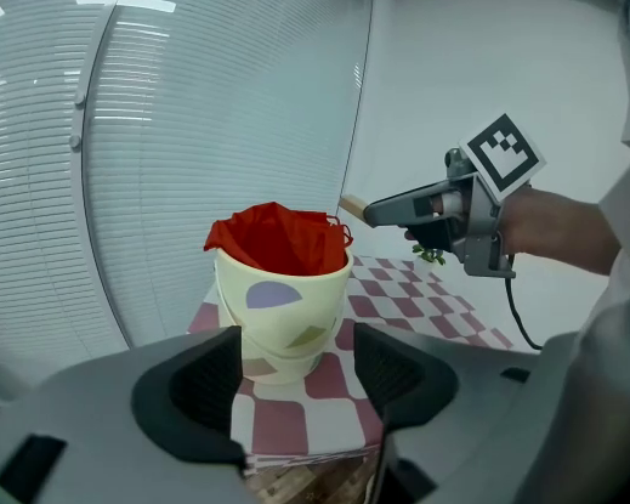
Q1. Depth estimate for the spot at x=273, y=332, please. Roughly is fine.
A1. 180 millimeters

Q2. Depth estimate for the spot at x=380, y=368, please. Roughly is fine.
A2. 69 millimeters

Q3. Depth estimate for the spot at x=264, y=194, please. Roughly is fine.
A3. 677 millimeters

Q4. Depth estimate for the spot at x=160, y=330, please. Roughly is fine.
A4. 564 millimeters

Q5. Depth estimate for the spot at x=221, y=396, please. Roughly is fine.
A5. 67 millimeters

